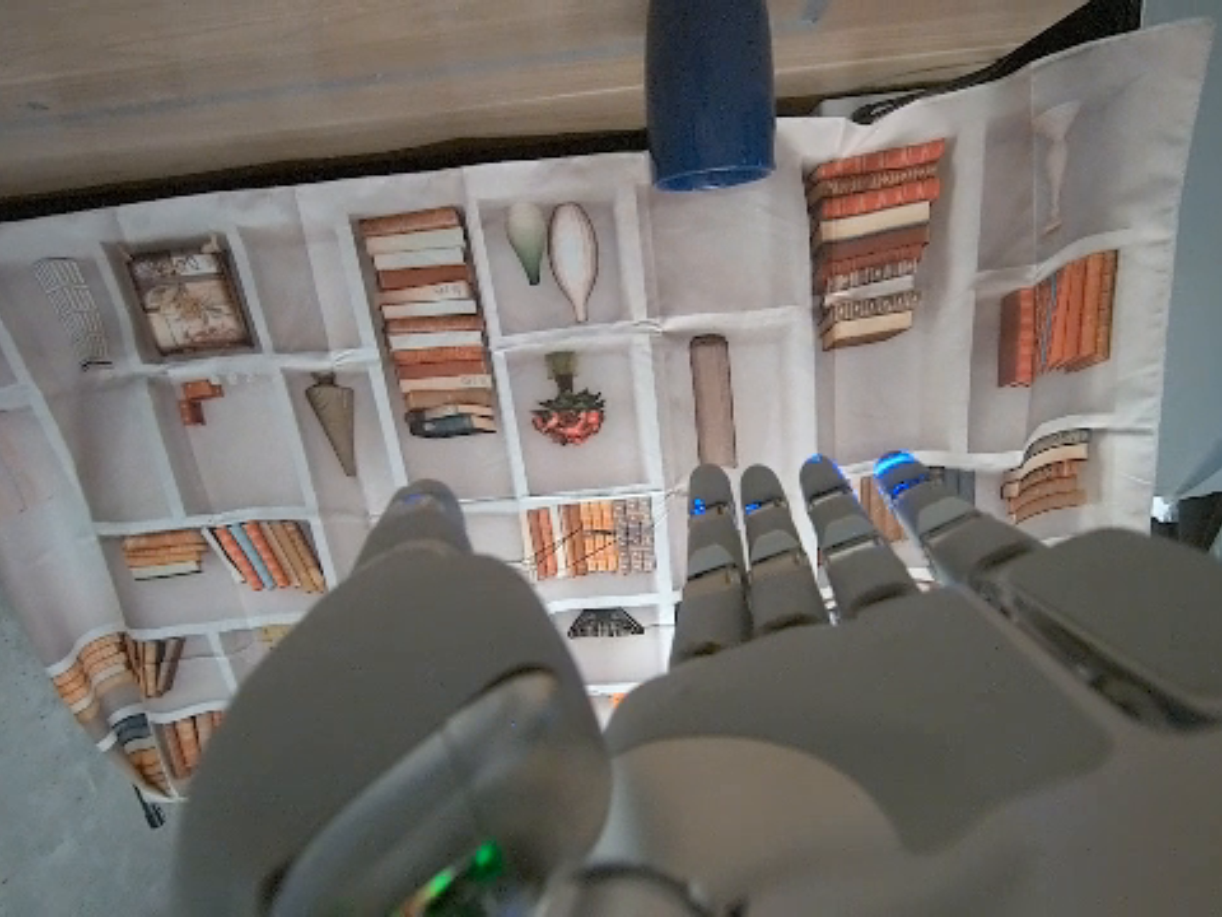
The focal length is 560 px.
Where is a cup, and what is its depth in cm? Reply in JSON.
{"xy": [714, 95], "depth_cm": 33.2}
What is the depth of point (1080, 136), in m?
0.599
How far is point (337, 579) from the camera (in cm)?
84.7
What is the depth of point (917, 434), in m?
0.745
